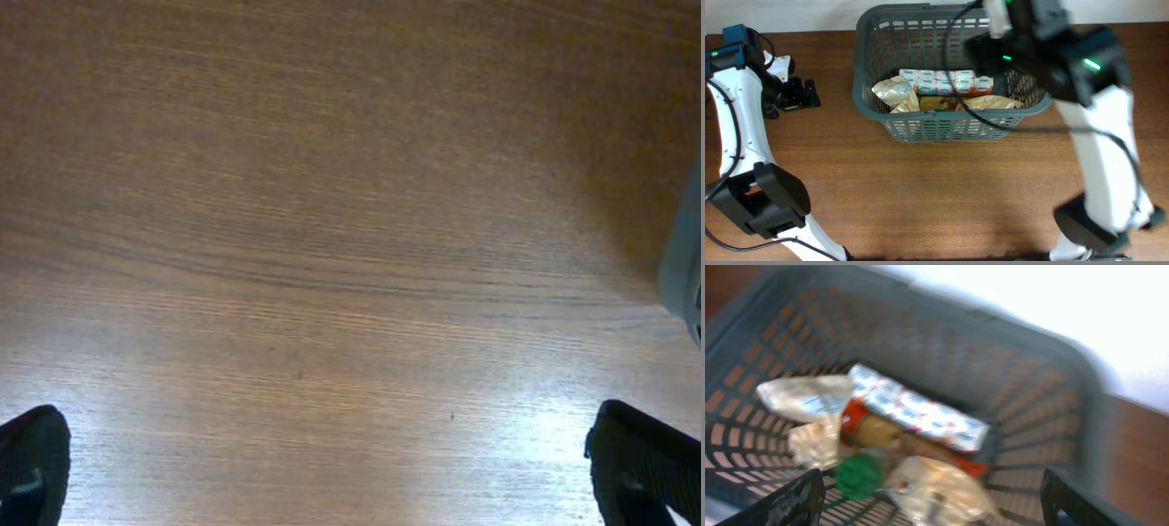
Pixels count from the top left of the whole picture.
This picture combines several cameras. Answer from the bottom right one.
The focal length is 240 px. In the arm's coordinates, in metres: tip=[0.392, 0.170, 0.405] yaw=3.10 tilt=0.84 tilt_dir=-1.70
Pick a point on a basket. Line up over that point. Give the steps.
Basket: at (1032, 395)
Where the gripper would land: (918, 490)
Gap right in the image ≈ 0.163 m
Gap up in the image ≈ 0.131 m
Image right, in the arm's axes = (cos(yaw), sin(yaw)) = (cos(3.10), sin(3.10)) = (-0.999, 0.042)
Image up, in the arm's axes = (-sin(yaw), cos(yaw)) = (-0.042, -0.999)
Move = gap right × image right + gap up × image up = 0.163 × (-0.999, 0.042) + 0.131 × (-0.042, -0.999) = (-0.168, -0.124) m
New position = tip + move = (0.392, 0.170) + (-0.168, -0.124) = (0.224, 0.046) m
Length of the move = √((-0.168)² + (-0.124)²) = 0.209 m
Lined up before moving (within 0.02 m)? 0.209 ≥ 0.02, so no
